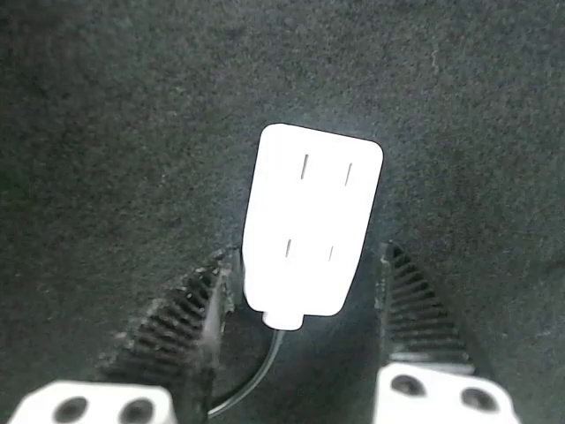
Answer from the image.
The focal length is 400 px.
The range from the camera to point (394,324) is 3.7 inches.
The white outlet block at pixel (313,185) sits 4.0 inches from the camera.
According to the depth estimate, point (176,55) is 4.4 inches from the camera.
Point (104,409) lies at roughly 2.7 inches from the camera.
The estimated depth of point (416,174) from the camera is 4.9 inches.
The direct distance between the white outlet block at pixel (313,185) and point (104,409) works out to 2.6 inches.
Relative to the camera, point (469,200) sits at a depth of 5.1 inches.
